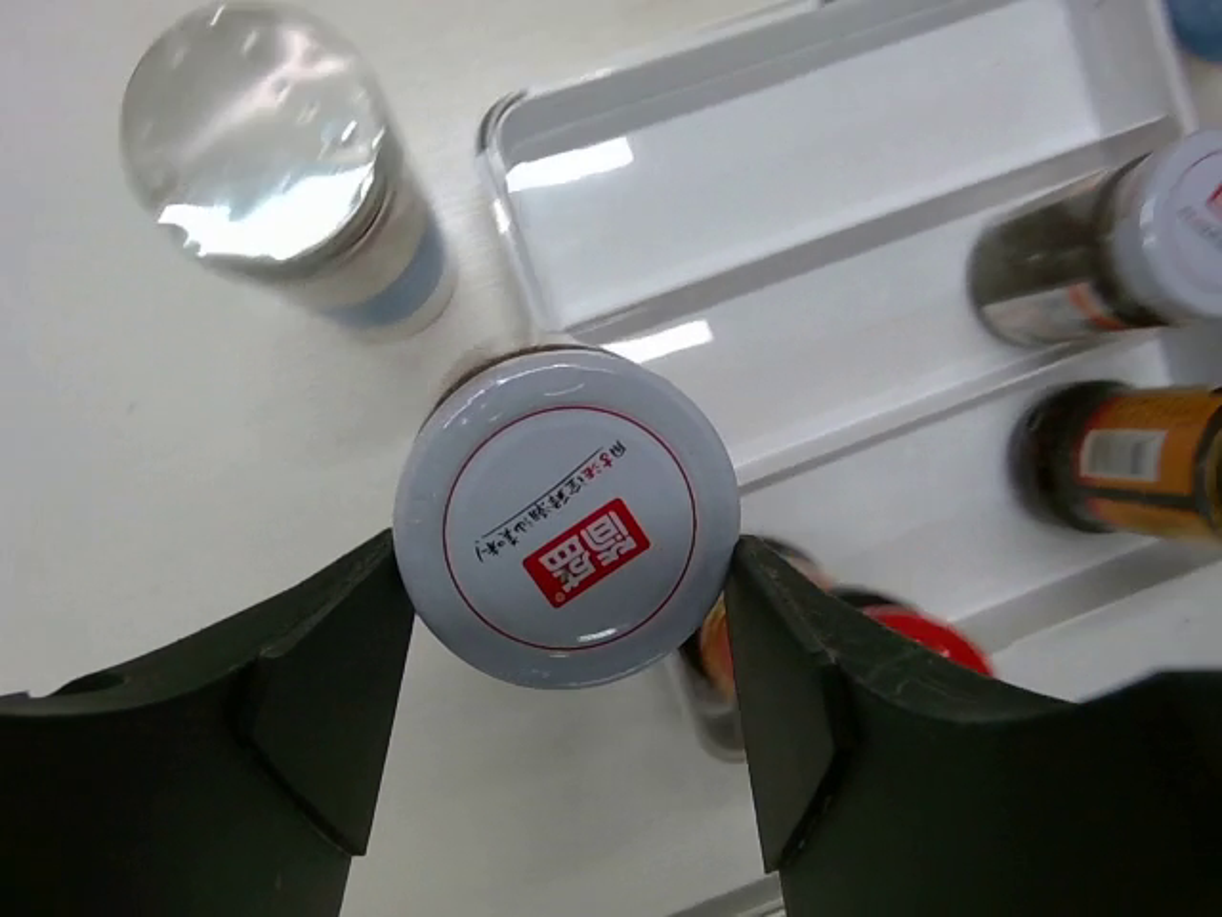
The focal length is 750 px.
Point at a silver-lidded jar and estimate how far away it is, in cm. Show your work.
Position in the image: (264, 161)
Endpoints: (164, 228), (395, 133)
Size in pixels = √((395 - 164)² + (228 - 133)²) = 250 px
Physical size ≈ 5.4 cm
Distance from the camera = focal length × physical size / size in pixels = 750 × 5.4 / 250 = 16.2 cm
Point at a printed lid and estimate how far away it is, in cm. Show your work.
Position in the image: (566, 501)
Endpoints: (394, 518), (737, 518)
Size in pixels = 737 - 394 = 343 px
Physical size ≈ 5.9 cm
Distance from the camera = focal length × physical size / size in pixels = 750 × 5.9 / 343 = 12.9 cm
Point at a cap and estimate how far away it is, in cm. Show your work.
Position in the image: (1169, 220)
Endpoints: (1166, 149), (1166, 316)
Size in pixels = 316 - 149 = 167 px
Physical size ≈ 5.3 cm
Distance from the camera = focal length × physical size / size in pixels = 750 × 5.3 / 167 = 23.8 cm
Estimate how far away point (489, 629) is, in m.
0.13
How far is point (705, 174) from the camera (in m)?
0.31
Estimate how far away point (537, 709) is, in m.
0.33
